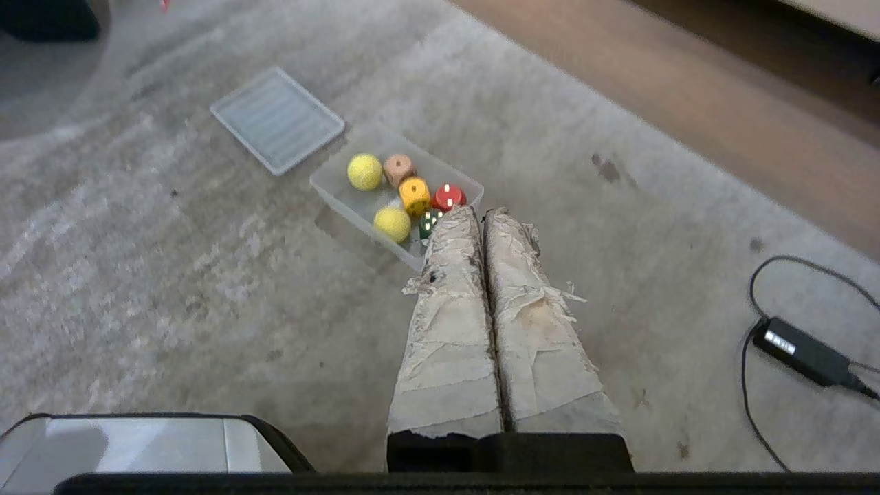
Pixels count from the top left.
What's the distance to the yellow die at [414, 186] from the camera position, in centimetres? 77.9
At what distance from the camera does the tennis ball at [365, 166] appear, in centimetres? 79.9
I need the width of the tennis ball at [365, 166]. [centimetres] 6.5
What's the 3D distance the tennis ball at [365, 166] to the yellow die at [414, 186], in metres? 0.100
